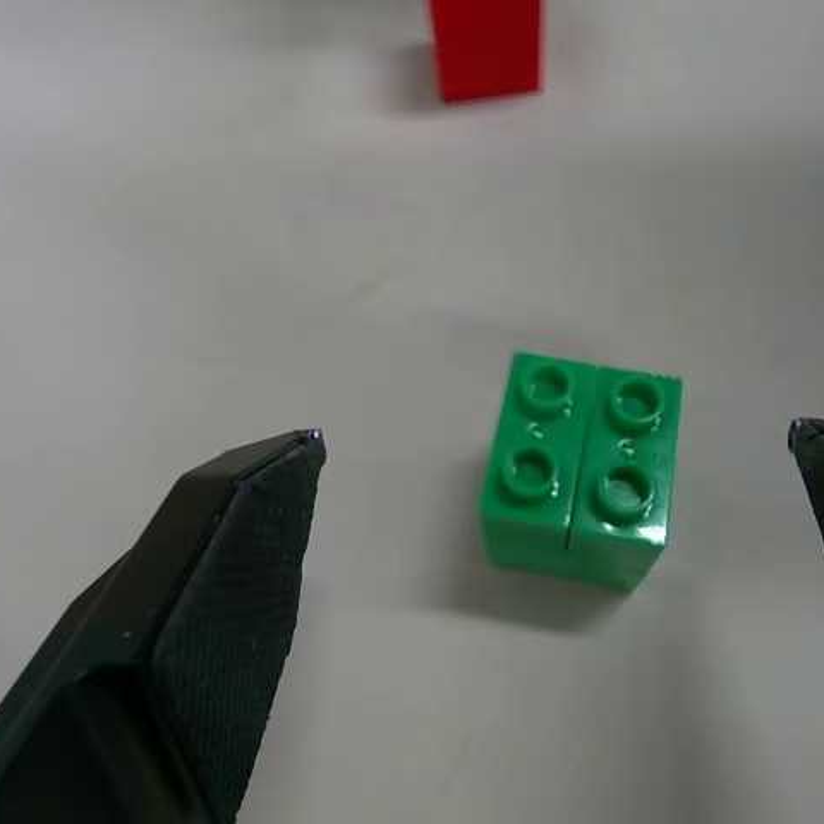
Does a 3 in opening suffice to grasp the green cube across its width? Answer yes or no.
yes
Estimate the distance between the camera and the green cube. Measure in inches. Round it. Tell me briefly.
Roughly 5 in.
